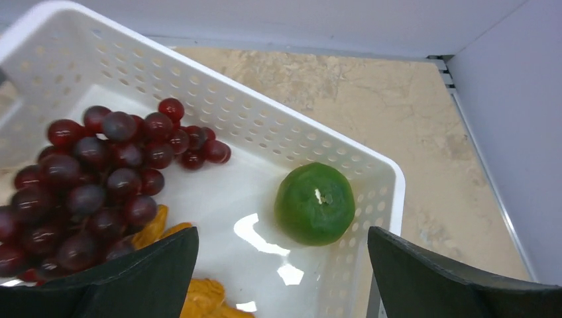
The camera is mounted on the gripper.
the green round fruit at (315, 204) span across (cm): 6.8
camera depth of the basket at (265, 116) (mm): 238
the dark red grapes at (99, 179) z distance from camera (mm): 180
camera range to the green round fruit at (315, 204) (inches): 9.3
